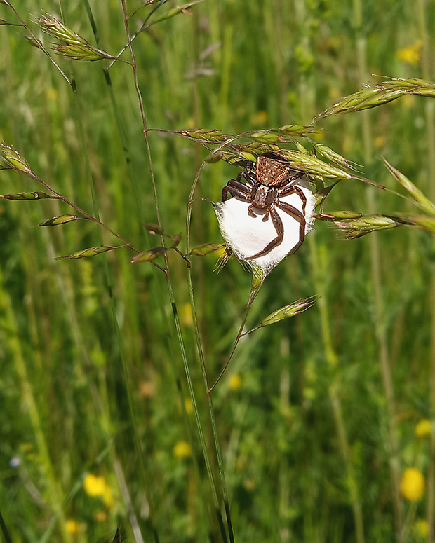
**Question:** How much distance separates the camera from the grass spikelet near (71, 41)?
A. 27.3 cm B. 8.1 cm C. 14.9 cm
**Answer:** C.

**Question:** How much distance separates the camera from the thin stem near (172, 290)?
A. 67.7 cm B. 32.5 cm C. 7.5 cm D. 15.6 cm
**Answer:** D.

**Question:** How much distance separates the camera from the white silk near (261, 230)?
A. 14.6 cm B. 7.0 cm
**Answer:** A.

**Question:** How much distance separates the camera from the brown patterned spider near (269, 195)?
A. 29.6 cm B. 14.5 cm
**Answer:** B.

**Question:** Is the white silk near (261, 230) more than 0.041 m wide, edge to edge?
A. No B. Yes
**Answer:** A.

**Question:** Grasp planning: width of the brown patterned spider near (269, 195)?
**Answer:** 1.6 cm

